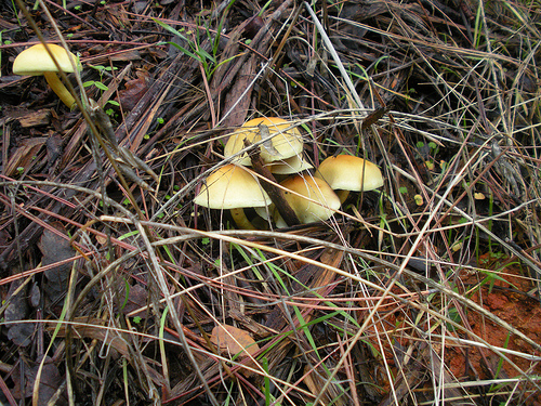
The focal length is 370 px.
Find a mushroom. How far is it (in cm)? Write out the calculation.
Pixel: (268, 147)
Edge pixels: (225, 144), (301, 139)
Span in pixels = sqrt((301 - 225)**2 + (144 - 139)**2) = 76 px
Physical span ~ 4.1 cm
Depth = focal length * physical span / span in pixels = 370 * 4.1 / 76 = 20.0 cm
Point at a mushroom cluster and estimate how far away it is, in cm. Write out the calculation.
Pixel: (282, 161)
Edge pixels: (211, 174), (382, 181)
Span in pixels = sqrt((382 - 211)**2 + (181 - 174)**2) = 171 px
Physical span ~ 9.5 cm
Depth = focal length * physical span / span in pixels = 370 * 9.5 / 171 = 20.6 cm
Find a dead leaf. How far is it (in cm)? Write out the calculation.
Pixel: (54, 256)
Edge pixels: (54, 223), (56, 300)
Span in pixels = sqrt((56 - 54)**2 + (300 - 223)**2) = 77 px
Physical span ~ 4.0 cm
Depth = focal length * physical span / span in pixels = 370 * 4.0 / 77 = 19.2 cm
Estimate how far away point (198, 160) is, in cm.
24.2
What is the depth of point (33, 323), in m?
0.174
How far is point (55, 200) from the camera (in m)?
0.208
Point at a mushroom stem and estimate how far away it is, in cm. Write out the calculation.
Pixel: (60, 89)
Edge pixels: (45, 71), (73, 106)
Span in pixels = sqrt((73 - 45)**2 + (106 - 71)**2) = 45 px
Physical span ~ 2.8 cm
Depth = focal length * physical span / span in pixels = 370 * 2.8 / 45 = 23.0 cm
